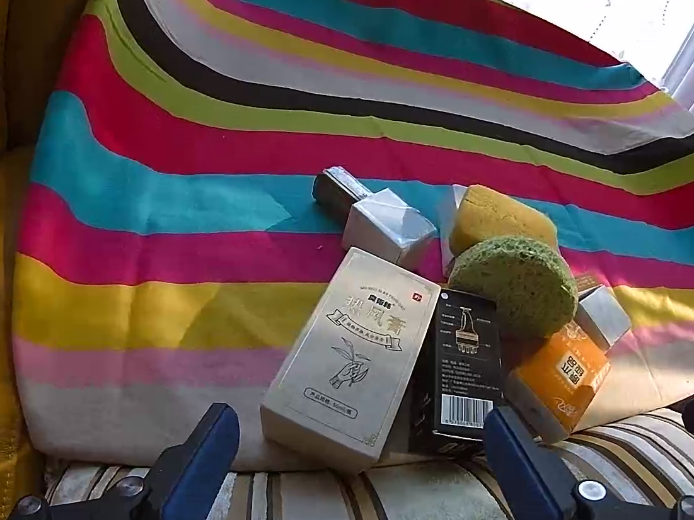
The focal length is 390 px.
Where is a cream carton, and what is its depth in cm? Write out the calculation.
Pixel: (333, 401)
Edge pixels: (298, 336), (407, 385)
Size in the image = √((407 − 298)² + (385 − 336)²) = 120 px
True size ≈ 5.0 cm
Depth = focal length × true size / size in the image = 390 × 5.0 / 120 = 16.2 cm
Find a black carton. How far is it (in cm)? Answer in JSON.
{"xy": [459, 370], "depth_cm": 18.2}
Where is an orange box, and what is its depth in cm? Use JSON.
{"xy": [553, 387], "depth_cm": 20.1}
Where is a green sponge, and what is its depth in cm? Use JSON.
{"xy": [529, 282], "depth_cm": 19.5}
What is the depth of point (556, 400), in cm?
19.7
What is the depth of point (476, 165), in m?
0.360
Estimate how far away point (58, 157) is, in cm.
17.3
